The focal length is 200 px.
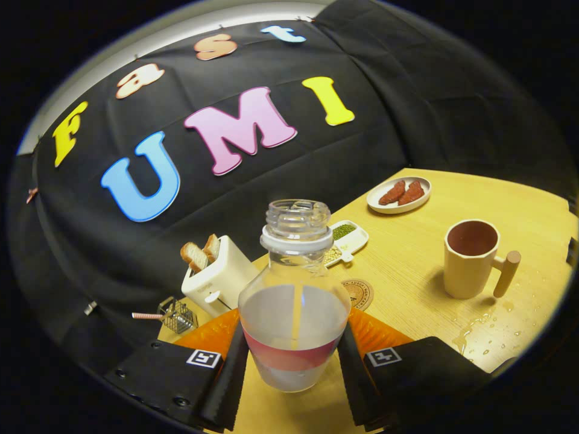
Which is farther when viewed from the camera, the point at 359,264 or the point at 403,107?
the point at 403,107

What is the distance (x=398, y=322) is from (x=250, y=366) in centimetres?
25.5

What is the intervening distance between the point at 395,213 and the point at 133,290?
3.308 feet

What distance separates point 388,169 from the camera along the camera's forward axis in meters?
0.872

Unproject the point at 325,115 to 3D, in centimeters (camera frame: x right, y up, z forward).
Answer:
(15.0, 50.3, 73.5)

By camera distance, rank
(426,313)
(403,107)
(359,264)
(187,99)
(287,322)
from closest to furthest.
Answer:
1. (287,322)
2. (426,313)
3. (359,264)
4. (187,99)
5. (403,107)

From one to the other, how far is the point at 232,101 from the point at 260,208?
19.67 inches

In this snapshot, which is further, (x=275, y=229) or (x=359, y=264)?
(x=359, y=264)

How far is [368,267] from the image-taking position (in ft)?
1.186

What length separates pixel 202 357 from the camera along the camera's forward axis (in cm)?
5.9

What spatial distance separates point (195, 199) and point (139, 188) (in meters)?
0.234

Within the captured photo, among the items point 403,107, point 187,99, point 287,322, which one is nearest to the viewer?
point 287,322

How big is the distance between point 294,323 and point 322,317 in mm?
14

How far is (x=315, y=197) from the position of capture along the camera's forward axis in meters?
0.770

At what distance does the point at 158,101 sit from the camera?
1.695 ft

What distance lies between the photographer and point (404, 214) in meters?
0.460

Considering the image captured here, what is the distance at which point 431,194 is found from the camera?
1.516 feet

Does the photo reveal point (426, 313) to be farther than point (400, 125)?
No

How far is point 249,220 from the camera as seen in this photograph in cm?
70.4

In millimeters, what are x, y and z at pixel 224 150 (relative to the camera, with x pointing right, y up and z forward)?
(-233, 273, 641)

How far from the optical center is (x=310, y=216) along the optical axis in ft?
0.269

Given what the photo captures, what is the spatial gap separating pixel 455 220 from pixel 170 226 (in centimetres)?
84.4

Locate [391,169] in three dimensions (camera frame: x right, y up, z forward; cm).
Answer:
(51.4, 28.4, 88.0)
